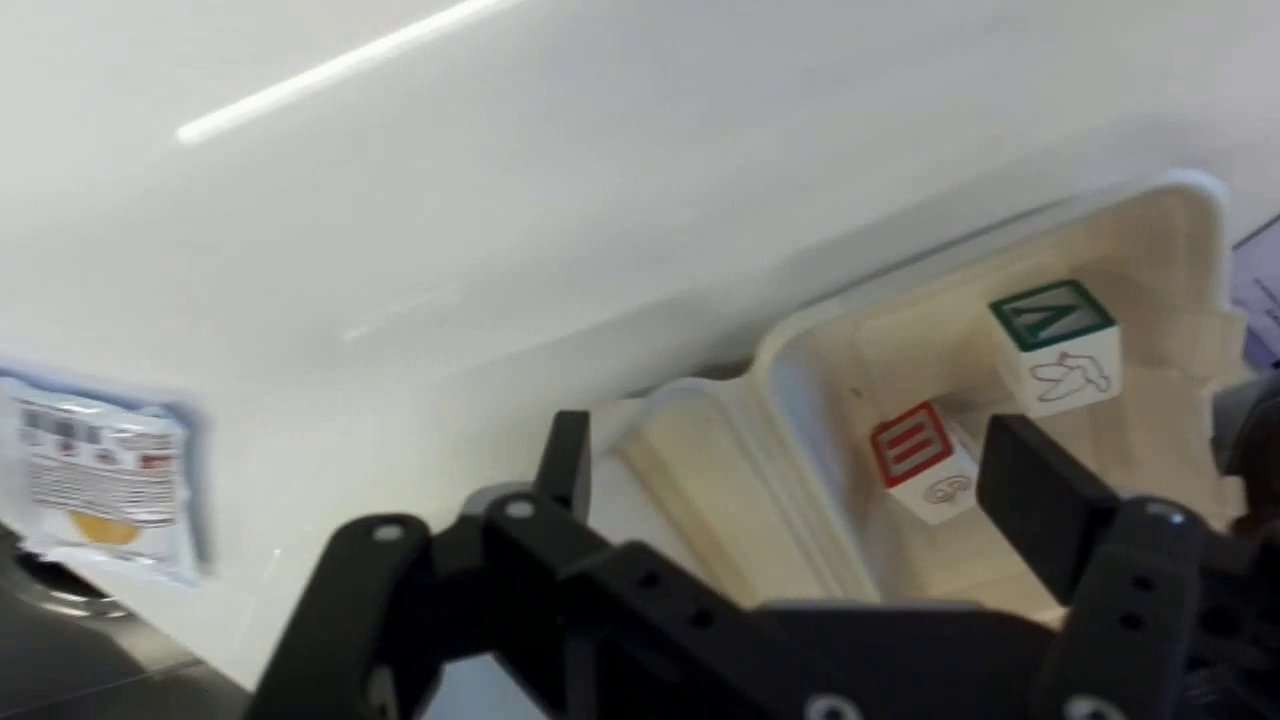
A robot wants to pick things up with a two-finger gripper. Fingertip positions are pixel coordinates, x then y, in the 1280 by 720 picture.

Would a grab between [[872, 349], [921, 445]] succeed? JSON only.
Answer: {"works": false, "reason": "finger_hits_object"}

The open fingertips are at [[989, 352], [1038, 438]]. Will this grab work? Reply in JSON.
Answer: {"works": false, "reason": "misses"}

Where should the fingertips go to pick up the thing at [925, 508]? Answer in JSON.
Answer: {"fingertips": [[851, 468], [992, 411]]}

